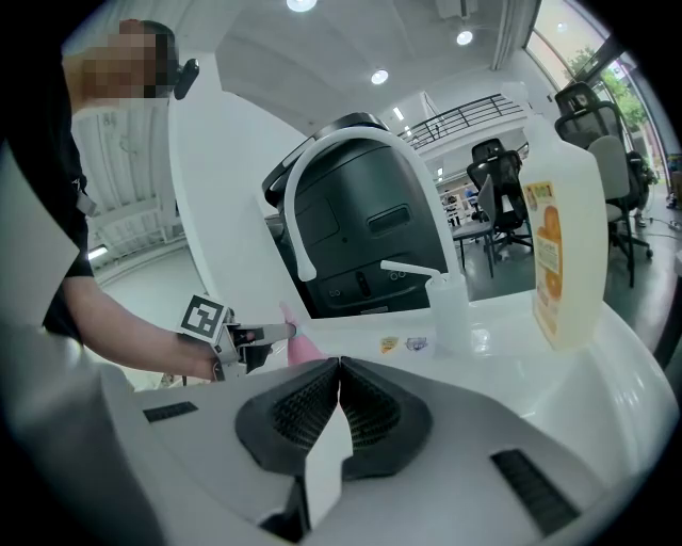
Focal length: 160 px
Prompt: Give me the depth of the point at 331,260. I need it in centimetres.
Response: Roughly 54.4 centimetres.

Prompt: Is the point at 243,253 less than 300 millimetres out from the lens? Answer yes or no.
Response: No.

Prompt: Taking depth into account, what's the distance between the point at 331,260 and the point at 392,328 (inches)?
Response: Roughly 12.1 inches.

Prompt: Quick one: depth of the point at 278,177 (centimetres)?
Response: Roughly 46.3 centimetres.

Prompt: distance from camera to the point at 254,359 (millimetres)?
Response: Roughly 265 millimetres.

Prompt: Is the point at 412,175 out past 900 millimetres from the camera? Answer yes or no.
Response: No.

